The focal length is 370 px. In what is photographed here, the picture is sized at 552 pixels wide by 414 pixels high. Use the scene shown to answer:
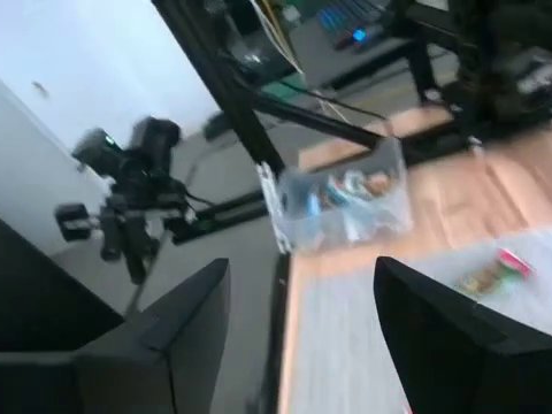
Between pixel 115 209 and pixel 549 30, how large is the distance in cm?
57.2

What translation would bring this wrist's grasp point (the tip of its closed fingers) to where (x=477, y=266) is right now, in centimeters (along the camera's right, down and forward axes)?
(22.6, 5.0, 32.7)

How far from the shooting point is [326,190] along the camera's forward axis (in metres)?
0.62

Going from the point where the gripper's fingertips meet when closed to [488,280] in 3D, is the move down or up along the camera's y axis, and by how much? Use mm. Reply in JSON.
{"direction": "down", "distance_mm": 61}

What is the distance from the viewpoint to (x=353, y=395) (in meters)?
0.40

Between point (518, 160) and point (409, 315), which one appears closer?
point (409, 315)

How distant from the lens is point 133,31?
8.841ft

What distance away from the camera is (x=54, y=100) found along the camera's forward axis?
2.77 m

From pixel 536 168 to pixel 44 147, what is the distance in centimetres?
331.8

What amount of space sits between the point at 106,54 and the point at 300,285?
282.7cm

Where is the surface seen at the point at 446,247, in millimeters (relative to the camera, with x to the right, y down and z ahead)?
(216, 52, 475)

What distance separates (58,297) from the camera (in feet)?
5.21

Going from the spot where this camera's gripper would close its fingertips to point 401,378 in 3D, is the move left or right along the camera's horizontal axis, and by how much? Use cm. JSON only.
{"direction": "right", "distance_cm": 2.1}

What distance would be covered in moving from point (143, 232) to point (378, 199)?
354 mm

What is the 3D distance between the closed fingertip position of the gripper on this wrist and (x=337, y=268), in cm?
44.0

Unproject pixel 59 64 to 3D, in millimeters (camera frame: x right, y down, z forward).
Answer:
(-1592, -1042, 2675)

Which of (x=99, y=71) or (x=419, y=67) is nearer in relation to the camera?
(x=419, y=67)

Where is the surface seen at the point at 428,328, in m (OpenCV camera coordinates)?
(0.030, 0.024, 0.075)

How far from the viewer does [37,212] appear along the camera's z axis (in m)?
3.12

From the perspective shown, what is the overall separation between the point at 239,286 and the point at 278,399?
208mm

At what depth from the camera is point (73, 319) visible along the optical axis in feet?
5.41

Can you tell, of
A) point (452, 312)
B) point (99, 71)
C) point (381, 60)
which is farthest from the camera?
point (99, 71)

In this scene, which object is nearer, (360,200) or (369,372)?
(369,372)

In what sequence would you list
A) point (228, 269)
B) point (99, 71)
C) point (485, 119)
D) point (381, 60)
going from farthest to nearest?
point (99, 71)
point (381, 60)
point (485, 119)
point (228, 269)

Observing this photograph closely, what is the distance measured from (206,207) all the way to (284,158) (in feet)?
0.69

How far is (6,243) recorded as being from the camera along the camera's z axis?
1393 mm

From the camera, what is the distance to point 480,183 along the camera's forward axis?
1.725 ft
